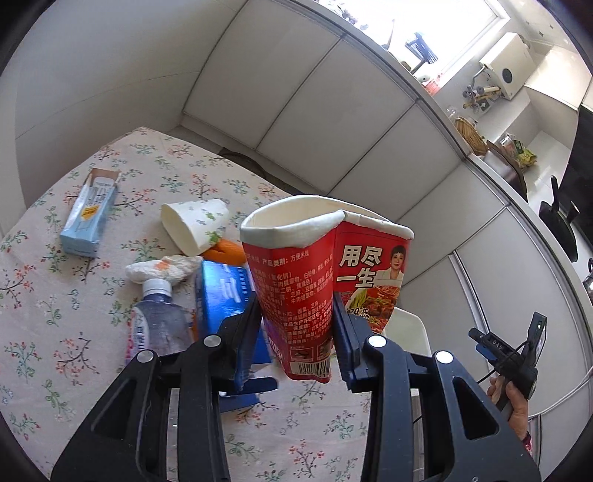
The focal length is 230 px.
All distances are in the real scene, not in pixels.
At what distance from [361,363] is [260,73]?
96.1cm

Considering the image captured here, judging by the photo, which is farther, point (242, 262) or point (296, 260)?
point (242, 262)

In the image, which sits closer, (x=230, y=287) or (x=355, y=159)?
(x=230, y=287)

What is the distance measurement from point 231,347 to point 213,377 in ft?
0.05

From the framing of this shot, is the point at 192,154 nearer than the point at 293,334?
No

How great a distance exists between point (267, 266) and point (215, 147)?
1027 millimetres

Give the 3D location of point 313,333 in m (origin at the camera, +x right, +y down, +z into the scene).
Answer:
(0.007, 0.039, 0.092)

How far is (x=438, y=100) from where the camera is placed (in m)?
1.10

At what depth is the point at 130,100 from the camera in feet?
1.36

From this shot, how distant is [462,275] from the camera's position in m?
0.69

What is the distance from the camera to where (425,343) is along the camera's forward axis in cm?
50.7

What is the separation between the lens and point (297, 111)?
81.8 cm

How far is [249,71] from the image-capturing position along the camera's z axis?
702 mm

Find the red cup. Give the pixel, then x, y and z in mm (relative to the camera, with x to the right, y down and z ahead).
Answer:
[319, 274], at (8, 12, 83)

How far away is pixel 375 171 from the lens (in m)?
0.98

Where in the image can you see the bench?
[55,316]

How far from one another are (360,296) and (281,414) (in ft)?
0.65

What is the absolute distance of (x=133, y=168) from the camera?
0.947ft

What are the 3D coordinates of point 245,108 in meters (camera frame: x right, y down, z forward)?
(-0.210, -0.552, 0.815)
